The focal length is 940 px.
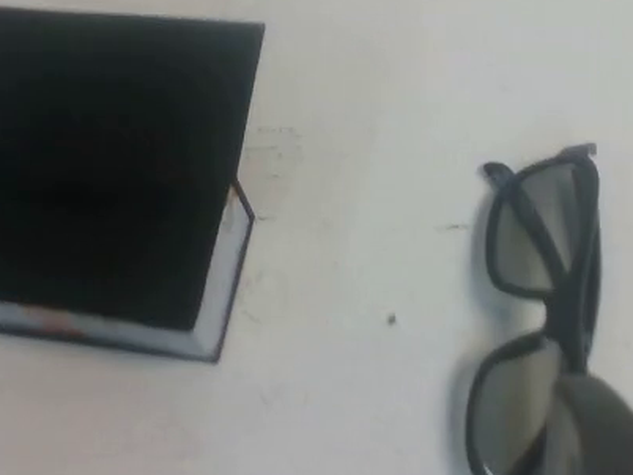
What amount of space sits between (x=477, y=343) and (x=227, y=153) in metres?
0.123

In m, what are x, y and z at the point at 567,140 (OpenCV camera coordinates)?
(0.104, -0.040, 0.396)

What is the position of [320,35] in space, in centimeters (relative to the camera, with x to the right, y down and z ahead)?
(0.2, -9.2, 43.6)

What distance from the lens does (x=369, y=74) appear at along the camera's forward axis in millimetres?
423

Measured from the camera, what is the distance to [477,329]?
1.207ft

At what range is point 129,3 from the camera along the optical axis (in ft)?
1.504

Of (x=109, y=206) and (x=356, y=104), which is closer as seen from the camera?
(x=109, y=206)

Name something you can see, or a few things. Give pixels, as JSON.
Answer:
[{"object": "glasses", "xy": [531, 294]}]

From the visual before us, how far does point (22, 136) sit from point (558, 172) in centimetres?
21.9

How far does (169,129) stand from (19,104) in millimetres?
68

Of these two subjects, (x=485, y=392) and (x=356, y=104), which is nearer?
(x=485, y=392)

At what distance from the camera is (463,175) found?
0.396 meters

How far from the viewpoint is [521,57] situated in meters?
0.416

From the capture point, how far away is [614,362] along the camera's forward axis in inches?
13.99

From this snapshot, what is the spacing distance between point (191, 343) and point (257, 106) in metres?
0.122

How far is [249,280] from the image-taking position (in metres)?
0.390

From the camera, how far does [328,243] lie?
392 mm
